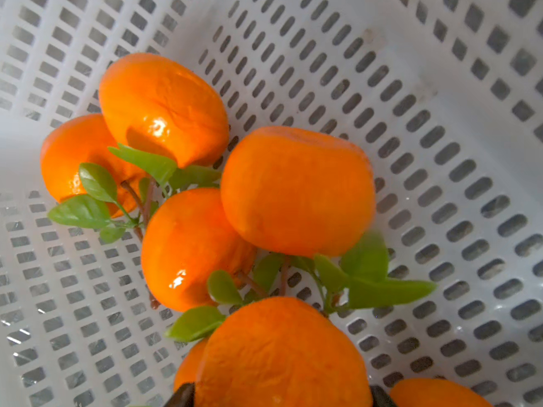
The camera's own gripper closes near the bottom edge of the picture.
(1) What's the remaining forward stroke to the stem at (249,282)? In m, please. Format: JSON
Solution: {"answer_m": 0.05}
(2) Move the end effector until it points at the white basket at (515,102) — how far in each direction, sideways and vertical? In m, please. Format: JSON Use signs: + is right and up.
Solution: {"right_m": 0.08, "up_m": 0.08}
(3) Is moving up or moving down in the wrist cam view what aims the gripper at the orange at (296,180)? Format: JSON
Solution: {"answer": "up"}
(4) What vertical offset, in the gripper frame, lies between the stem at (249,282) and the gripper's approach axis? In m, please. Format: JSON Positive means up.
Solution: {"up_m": 0.01}
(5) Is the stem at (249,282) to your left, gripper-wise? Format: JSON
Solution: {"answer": true}
